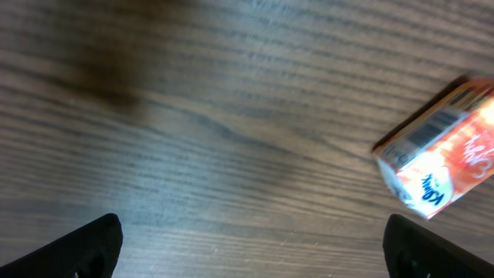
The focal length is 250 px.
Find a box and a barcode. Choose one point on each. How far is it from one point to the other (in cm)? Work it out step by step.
Box: at (434, 153), depth ≈ 13.5 cm
Barcode: at (440, 123), depth ≈ 13.9 cm
Gap in the image plane ≈ 1.8 cm
Depth gap = 13.9 − 13.5 = 0.4 cm
Straight-line distance = √(gap in the image plane² + depth gap²) = √(1.8² + 0.4²) = 1.8 cm
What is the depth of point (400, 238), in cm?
7.9
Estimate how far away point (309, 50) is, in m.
0.12
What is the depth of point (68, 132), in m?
0.12
